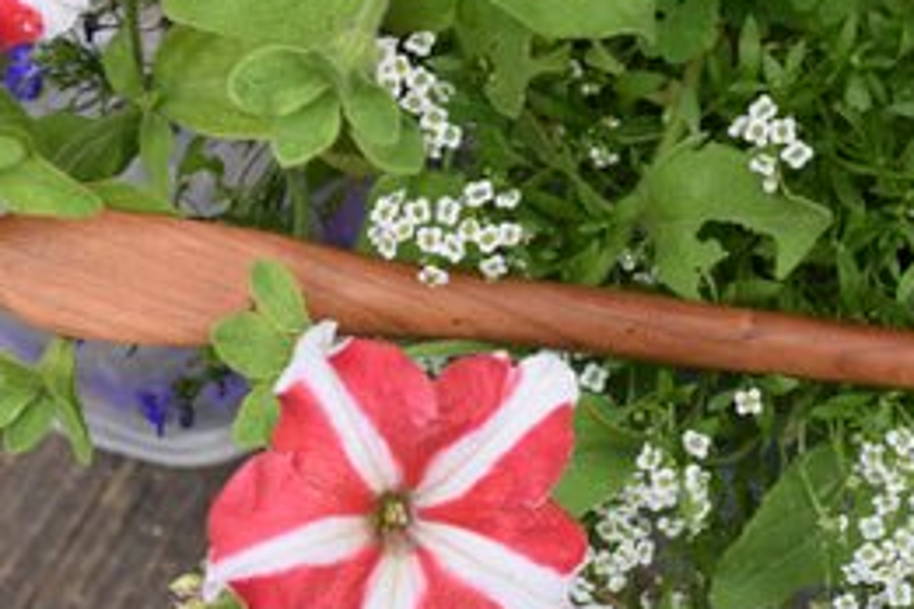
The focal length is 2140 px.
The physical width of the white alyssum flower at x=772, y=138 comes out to 0.016 metres.
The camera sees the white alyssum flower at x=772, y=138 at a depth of 0.420 metres.
